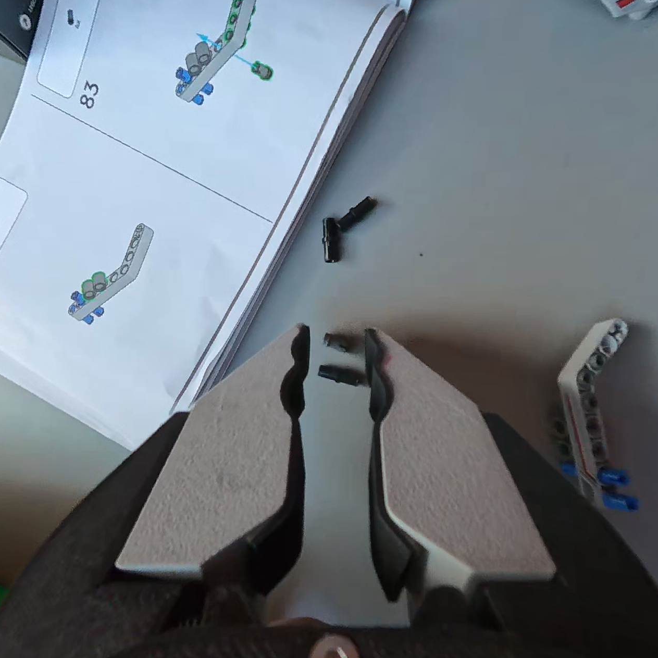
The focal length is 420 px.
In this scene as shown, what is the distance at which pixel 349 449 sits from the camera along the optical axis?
159mm

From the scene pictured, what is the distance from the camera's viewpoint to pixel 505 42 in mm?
167

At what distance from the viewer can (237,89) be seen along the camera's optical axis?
6.55 inches

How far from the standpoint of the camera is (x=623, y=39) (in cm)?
16.2

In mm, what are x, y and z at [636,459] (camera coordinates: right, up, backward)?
(113, -49, -146)

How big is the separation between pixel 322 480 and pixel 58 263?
13.7cm

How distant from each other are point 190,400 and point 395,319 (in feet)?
0.275

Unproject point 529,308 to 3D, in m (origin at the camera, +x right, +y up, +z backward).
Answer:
(0.075, 0.007, -0.157)

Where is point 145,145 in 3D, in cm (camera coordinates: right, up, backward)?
(-7.1, 7.0, -17.4)

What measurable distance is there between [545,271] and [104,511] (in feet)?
0.514

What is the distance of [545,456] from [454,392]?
7.9 centimetres

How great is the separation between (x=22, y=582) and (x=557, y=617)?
0.077 metres

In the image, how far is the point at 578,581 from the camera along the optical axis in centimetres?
5.8

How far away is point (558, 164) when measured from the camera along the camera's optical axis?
0.527 feet

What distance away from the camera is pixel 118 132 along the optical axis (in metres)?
0.176

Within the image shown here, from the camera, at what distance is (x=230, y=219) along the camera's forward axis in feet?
0.547

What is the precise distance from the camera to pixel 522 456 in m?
0.080

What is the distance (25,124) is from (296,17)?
0.117 metres
